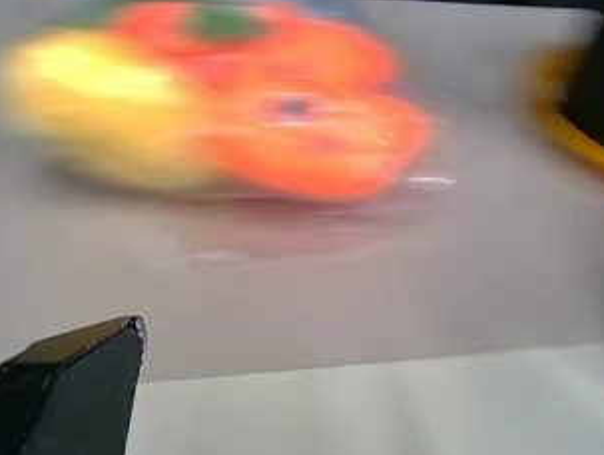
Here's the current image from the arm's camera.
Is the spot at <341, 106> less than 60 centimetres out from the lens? Yes
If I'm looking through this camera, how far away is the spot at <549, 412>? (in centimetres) 30.9 centimetres
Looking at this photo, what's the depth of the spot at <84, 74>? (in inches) 13.4 inches
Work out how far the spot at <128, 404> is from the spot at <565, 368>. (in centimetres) 27.1 centimetres
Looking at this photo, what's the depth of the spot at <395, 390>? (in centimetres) 31.1 centimetres
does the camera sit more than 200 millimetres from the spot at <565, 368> Yes
